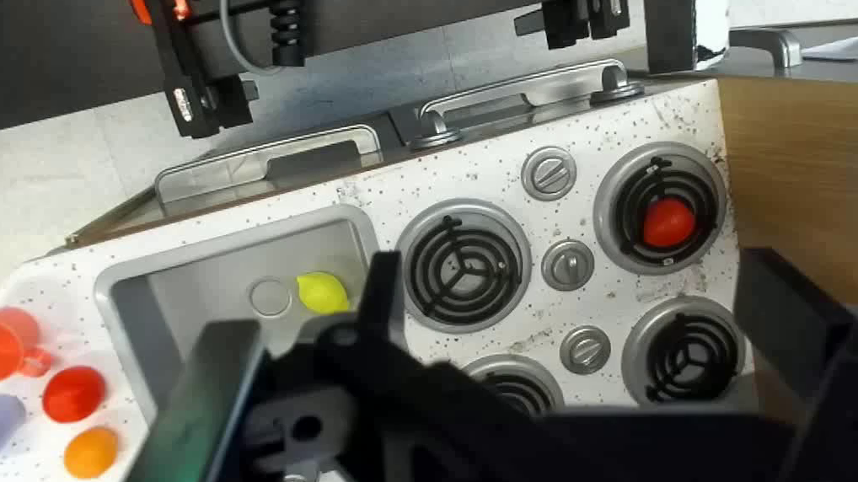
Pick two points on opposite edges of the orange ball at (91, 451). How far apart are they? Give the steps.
Real span ≈ 4.0 cm
Edge pixels: (77, 436), (107, 469)
Span in the image = √((107 - 77)² + (469 - 436)²) = 45 px
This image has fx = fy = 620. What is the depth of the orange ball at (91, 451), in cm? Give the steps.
Depth = focal length × real span / span in the image = 620 × 4.0 / 45 = 55.1 cm
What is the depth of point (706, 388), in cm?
64.9
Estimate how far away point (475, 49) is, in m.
1.08
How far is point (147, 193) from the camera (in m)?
1.01
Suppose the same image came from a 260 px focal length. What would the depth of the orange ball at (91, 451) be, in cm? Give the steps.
Depth = focal length × real span / span in the image = 260 × 4.0 / 45 = 23.1 cm
